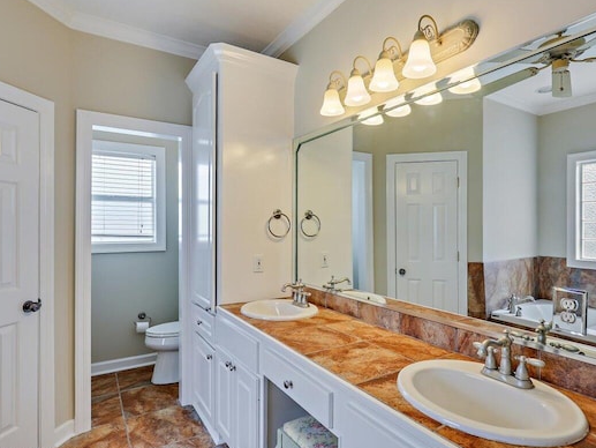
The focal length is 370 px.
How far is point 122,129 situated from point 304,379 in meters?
2.06

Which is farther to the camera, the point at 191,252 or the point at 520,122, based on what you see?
the point at 191,252

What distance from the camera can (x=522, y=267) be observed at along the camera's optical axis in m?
1.21

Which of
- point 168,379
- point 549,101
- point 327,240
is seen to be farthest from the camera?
point 168,379

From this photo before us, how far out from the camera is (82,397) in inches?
94.2

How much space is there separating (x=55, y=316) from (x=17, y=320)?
247 millimetres

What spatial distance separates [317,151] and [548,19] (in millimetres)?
1350

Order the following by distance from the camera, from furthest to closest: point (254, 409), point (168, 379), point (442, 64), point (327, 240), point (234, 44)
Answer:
point (168, 379) > point (234, 44) > point (327, 240) > point (254, 409) > point (442, 64)

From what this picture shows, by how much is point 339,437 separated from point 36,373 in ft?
6.19

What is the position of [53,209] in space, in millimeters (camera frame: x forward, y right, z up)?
(2244, -1412, 81)

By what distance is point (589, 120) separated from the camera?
107 centimetres

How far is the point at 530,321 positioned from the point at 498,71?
0.86m

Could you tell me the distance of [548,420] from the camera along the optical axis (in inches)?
35.2

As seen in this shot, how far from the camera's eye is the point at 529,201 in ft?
3.93

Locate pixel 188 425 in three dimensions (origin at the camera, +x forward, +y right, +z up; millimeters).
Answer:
(2455, -715, -1325)

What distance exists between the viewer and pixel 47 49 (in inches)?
88.2

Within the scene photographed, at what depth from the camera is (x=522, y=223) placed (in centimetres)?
122

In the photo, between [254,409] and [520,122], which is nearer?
[520,122]

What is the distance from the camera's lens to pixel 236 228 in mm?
2249

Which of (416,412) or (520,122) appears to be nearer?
(416,412)

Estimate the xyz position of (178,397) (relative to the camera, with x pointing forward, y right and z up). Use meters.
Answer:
(2.86, -0.91, -1.33)

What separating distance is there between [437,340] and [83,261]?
2132 mm

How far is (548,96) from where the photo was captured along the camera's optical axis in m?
1.16
